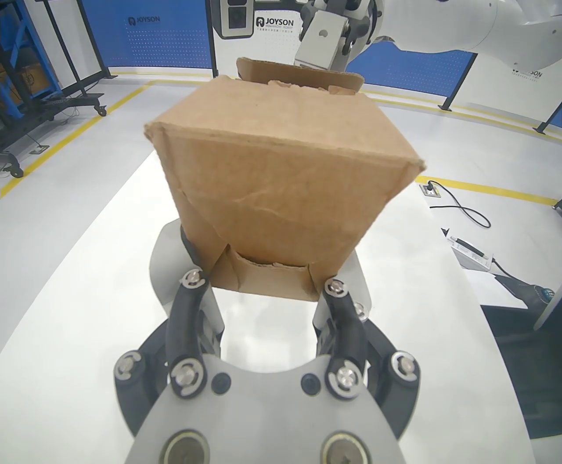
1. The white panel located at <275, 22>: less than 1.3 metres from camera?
Nope.
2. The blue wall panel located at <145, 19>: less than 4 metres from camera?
Yep.
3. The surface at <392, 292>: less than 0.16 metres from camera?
Nope.
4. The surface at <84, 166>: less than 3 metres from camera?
Yep.
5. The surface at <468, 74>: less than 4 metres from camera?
Yep.
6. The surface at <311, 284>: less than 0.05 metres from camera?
Nope.
